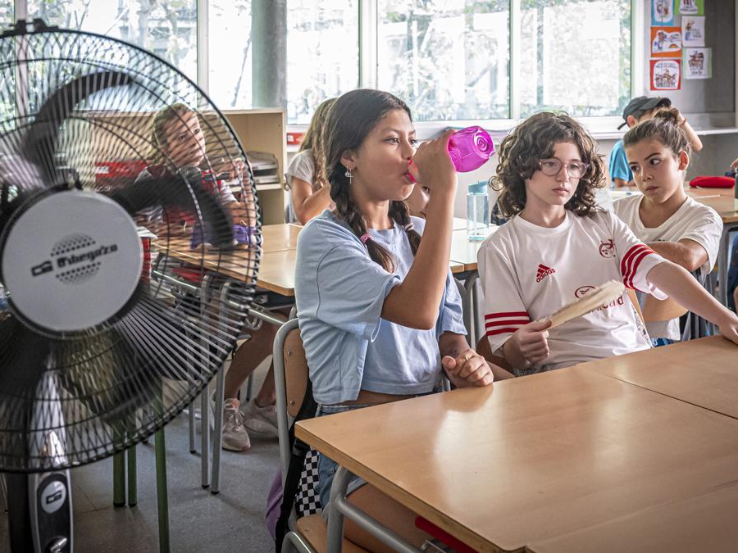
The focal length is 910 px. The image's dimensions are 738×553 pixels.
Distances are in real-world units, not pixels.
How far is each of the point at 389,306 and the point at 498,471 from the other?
19.0 inches

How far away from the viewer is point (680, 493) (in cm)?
108

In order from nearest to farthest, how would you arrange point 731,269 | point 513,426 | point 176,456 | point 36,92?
point 36,92 < point 513,426 < point 176,456 < point 731,269

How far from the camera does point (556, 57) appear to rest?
22.5ft

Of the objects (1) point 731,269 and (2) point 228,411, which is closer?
(2) point 228,411

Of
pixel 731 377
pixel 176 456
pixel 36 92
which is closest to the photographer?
pixel 36 92

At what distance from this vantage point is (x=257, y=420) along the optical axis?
123 inches

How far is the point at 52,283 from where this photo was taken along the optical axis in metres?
0.85

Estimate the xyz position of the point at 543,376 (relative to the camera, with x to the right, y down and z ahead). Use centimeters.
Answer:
(30, 17, 158)

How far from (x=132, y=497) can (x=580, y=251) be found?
141 cm

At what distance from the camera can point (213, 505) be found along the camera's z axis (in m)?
2.55

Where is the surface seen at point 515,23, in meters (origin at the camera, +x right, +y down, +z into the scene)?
(1.06, -1.83, 6.62)

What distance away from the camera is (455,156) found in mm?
1777

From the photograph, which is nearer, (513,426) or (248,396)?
(513,426)

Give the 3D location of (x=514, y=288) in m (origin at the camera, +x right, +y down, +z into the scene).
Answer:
(0.32, 0.03, 2.05)

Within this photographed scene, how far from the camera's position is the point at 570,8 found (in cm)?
679

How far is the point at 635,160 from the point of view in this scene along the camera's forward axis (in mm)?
2902

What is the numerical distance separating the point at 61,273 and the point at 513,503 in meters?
0.56

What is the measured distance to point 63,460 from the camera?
2.88 feet

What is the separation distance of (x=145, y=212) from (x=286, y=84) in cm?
475

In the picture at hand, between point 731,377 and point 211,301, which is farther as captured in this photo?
point 731,377

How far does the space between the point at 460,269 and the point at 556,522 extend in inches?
65.9

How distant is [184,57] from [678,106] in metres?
3.95
